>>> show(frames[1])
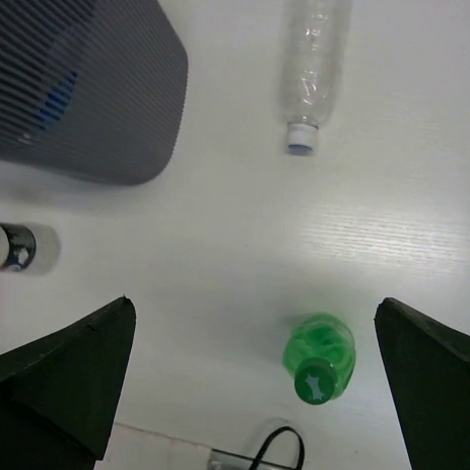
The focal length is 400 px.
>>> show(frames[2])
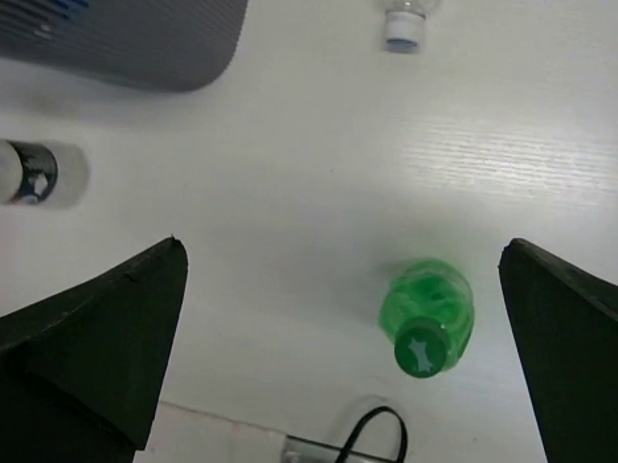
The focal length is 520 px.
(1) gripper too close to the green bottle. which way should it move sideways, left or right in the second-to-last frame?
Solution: left
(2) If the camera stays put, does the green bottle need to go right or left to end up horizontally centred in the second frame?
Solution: left
